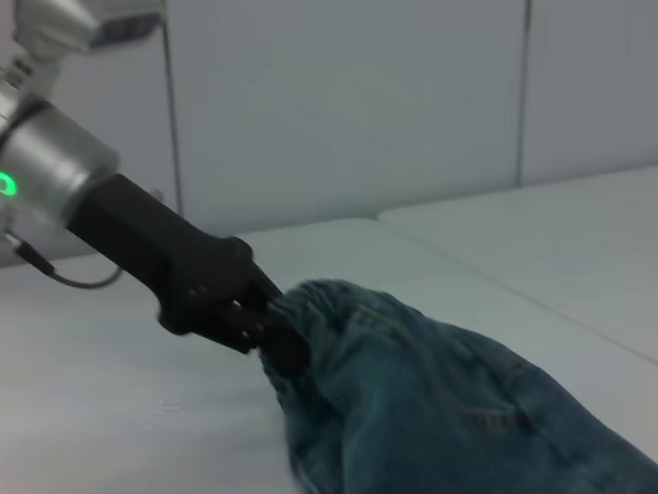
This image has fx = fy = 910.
Operator: Work out whether pixel (195, 349) or pixel (358, 478) is the more distant one.
a: pixel (358, 478)
b: pixel (195, 349)
Robot: b
Operator: Checking: how far is pixel (646, 120) from my camera right now?
a: 142.2 inches
b: 42.2 inches
c: 77.5 inches
Robot: b
Operator: how far away is pixel (322, 414) from the camera in this shot
a: 9.2 inches
b: 18.7 inches
c: 77.7 inches
d: 38.1 inches
Robot: b
Operator: Tell me the distance from the camera to pixel (199, 227).
a: 35.6 inches
b: 68.4 inches
Robot: a
Operator: Let me check the distance from pixel (438, 91) to pixel (322, 414).
a: 21.9 inches
b: 32.9 inches
Robot: a
Operator: quick q: pixel (438, 91) farther from cam than pixel (639, 266)?
a: Yes
b: No
Robot: a
Operator: Determine the distance from pixel (358, 478) to pixel (646, 120).
a: 73.0 inches
b: 47.4 inches
c: 112.5 inches
d: 30.8 inches
Robot: d
